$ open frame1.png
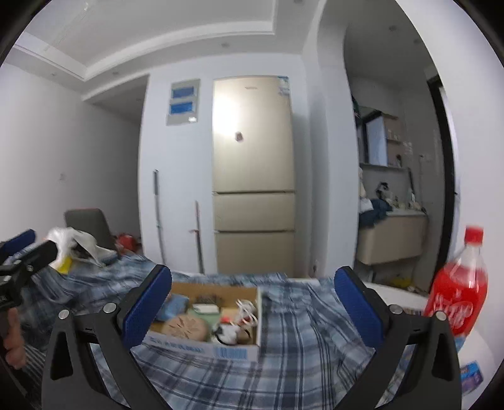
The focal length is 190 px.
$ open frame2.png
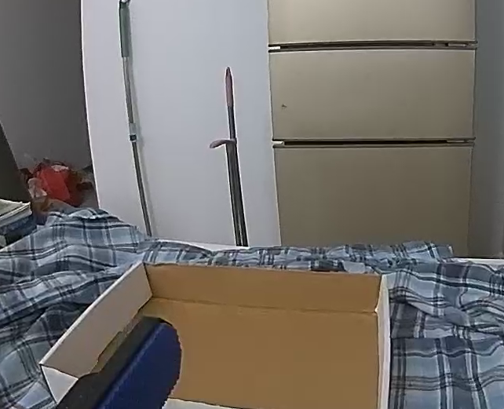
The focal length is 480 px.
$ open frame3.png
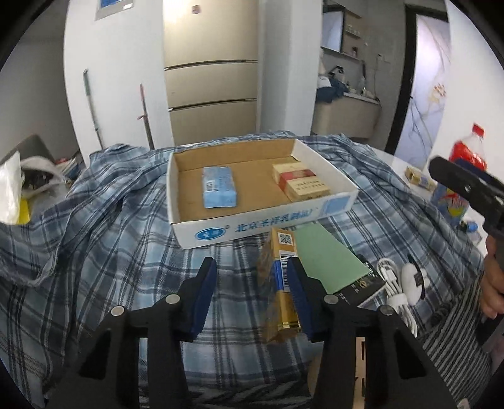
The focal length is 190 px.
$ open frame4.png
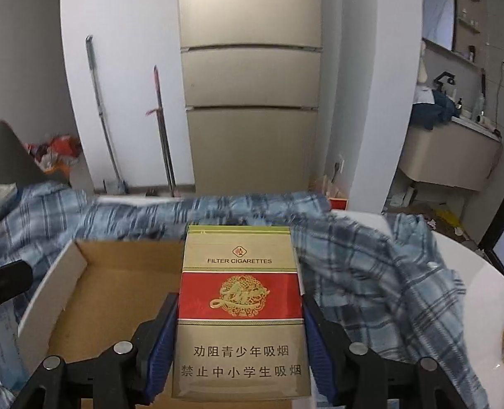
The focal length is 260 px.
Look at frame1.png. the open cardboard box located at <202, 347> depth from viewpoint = 0.22 m.
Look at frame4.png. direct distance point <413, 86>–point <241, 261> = 1.24 m.
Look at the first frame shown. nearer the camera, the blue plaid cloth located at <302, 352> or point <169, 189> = The blue plaid cloth located at <302, 352>.
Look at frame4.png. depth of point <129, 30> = 1.10 m.
